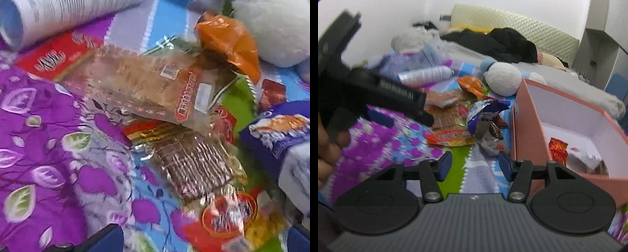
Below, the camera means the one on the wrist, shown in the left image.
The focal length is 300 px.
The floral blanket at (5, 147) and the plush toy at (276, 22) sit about 358 mm from each other.
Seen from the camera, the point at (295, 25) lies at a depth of 373 mm.
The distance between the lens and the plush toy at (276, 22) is 375 mm.
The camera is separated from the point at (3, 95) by 217 mm.
